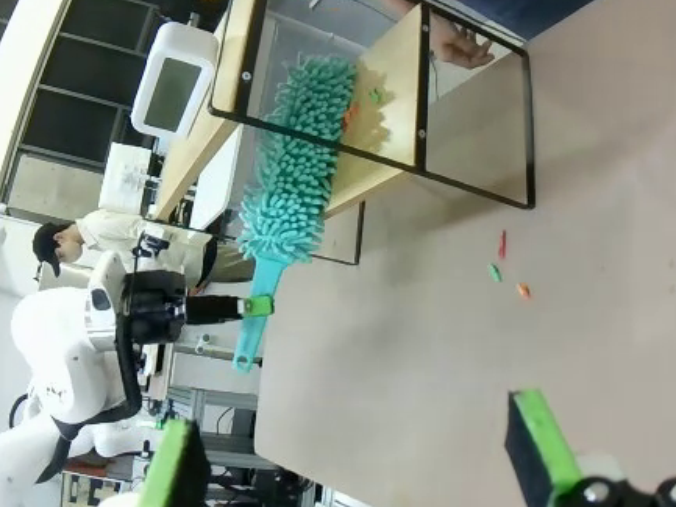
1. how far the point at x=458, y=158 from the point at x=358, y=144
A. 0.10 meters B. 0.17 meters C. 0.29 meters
B.
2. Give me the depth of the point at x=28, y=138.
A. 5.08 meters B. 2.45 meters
A.
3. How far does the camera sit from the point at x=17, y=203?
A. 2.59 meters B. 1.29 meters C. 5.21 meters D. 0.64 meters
C.
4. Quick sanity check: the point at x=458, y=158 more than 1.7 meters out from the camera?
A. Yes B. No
B.
